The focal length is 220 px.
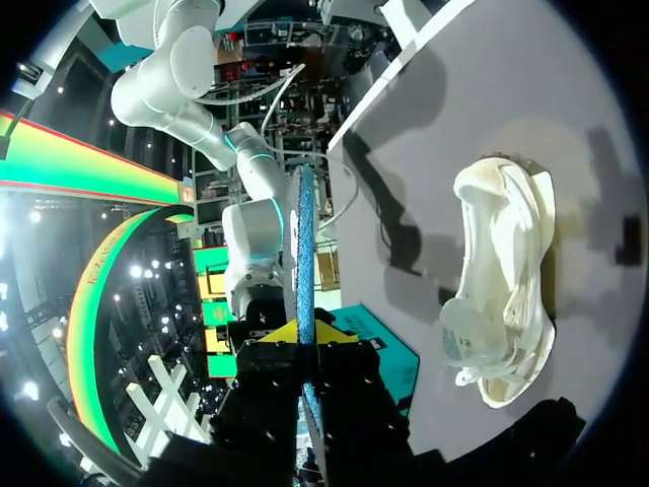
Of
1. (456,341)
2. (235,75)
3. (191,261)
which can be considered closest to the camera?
(456,341)

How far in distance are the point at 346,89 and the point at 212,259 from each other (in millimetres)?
5839

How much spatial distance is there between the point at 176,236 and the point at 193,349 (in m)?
3.623

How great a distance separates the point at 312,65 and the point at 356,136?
10.080 ft

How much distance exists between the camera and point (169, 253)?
5300mm

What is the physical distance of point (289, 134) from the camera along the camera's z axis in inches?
86.84

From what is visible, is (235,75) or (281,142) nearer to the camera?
(281,142)

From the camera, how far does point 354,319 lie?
0.629 metres

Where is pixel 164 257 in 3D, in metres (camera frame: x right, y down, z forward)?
(-4.384, 0.410, 5.046)

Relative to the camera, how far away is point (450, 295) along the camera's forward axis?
30.3 centimetres

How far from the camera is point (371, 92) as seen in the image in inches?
17.65

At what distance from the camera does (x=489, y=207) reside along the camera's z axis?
0.460 feet

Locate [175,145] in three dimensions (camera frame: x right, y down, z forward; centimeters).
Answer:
(-432.0, -297.4, 502.9)

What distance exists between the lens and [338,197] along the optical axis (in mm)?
857

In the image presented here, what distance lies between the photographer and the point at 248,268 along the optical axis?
0.335 metres

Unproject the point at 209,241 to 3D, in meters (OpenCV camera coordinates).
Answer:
(-3.369, -0.030, 6.126)

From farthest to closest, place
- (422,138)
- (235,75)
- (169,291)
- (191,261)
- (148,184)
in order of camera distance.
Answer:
(191,261), (169,291), (148,184), (235,75), (422,138)

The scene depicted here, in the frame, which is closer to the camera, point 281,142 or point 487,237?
point 487,237

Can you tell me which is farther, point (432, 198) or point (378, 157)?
point (378, 157)

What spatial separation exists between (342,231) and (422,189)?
52.6 cm

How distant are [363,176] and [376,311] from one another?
15.96 inches

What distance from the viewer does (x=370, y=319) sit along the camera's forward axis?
2.012ft
